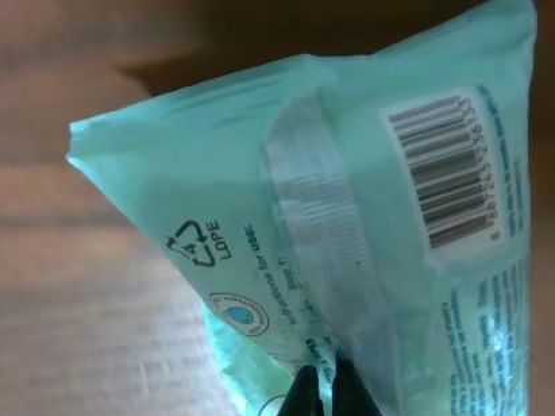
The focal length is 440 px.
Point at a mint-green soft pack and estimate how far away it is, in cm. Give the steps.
Pixel: (316, 176)
Opposite edges: (146, 234), (528, 243)
Apparent span = √((528 − 146)² + (243 − 234)²) = 382 px
Physical span ≈ 7.5 cm
Depth = focal length × physical span ÷ apparent span = 440 × 7.5 ÷ 382 = 8.6 cm
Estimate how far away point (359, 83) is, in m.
0.080
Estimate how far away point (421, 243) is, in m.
0.082
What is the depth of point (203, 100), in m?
0.083
